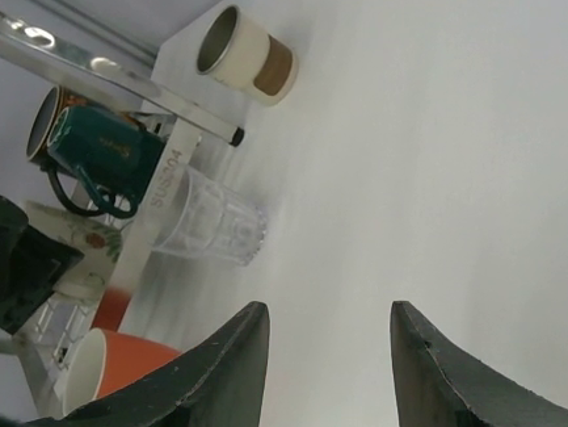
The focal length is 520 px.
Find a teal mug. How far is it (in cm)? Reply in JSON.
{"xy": [109, 151], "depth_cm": 54.9}
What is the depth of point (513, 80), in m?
0.339
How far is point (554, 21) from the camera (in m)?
0.331
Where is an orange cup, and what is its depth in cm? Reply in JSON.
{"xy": [109, 361], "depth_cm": 41.9}
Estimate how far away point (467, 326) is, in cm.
30.7
